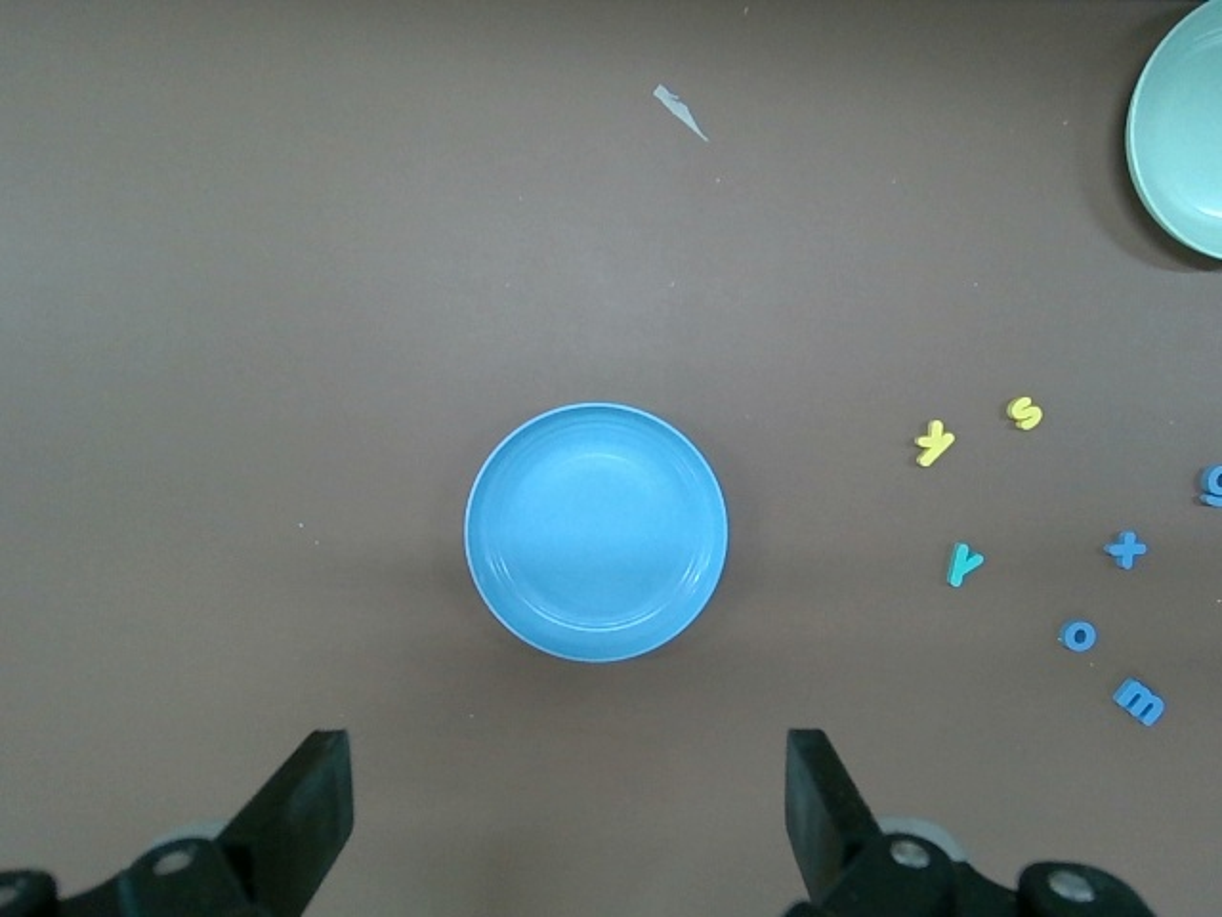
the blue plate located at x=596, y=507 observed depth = 57.2 centimetres.
